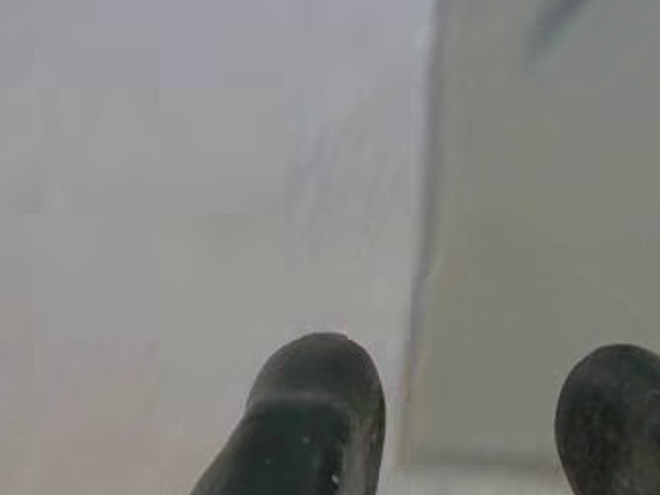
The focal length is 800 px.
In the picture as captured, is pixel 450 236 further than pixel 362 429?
Yes

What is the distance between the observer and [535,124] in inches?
7.40

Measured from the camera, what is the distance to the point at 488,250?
19.9 centimetres

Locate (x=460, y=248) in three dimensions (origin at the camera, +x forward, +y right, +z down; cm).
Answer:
(19.9, 3.3, 0.0)

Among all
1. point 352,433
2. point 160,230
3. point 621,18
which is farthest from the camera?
point 160,230

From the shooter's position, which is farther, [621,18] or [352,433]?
[621,18]

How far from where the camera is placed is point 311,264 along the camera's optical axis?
0.205 metres

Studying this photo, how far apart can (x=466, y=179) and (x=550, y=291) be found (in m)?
0.036

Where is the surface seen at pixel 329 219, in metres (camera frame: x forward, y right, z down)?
(0.201, 0.000, -0.007)

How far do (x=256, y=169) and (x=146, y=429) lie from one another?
81 mm

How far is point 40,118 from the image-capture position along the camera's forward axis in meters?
0.202

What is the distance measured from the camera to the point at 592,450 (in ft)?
0.289

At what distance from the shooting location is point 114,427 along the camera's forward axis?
225mm

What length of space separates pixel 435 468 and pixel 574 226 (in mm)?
78

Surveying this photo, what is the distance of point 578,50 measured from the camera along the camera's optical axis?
0.595 ft

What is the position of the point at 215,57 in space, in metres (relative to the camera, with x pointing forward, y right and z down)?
(0.193, -0.026, -0.044)

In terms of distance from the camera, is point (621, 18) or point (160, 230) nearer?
point (621, 18)

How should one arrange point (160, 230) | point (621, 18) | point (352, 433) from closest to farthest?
point (352, 433)
point (621, 18)
point (160, 230)

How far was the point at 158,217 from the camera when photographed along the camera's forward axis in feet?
0.676

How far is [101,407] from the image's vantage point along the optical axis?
0.735ft

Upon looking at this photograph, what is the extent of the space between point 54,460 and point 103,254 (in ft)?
0.214

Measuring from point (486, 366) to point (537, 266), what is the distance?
3.0 cm

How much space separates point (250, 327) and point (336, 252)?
3.1 centimetres
